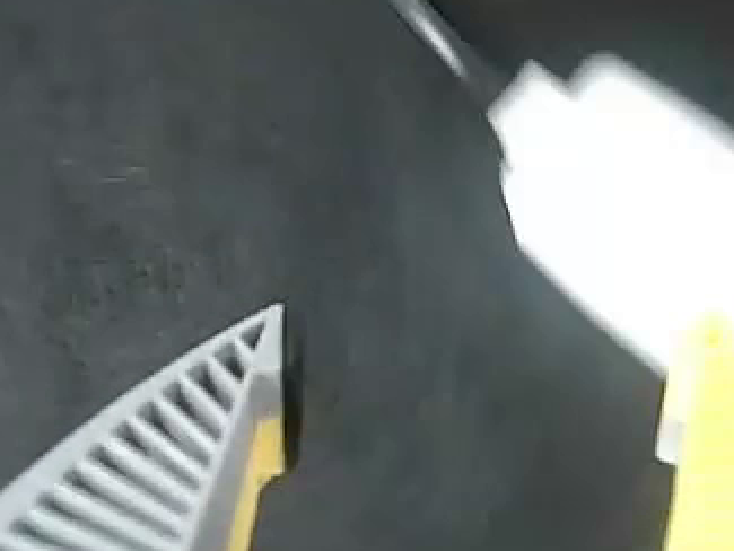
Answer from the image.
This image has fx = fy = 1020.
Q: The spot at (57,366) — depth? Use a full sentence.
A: The distance from the camera to the spot at (57,366) comes out to 194 mm.
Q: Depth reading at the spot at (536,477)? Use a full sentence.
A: From the lens, the spot at (536,477) is about 190 mm away.
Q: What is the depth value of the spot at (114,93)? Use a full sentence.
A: From the lens, the spot at (114,93) is about 175 mm away.
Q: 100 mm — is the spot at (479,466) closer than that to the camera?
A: no
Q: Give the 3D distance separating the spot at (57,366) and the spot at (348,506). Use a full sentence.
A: A string stretched from the spot at (57,366) to the spot at (348,506) would measure 60 mm.
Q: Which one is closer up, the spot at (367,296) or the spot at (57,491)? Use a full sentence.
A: Measured from the camera, the closer of the spot at (367,296) and the spot at (57,491) is the spot at (57,491).
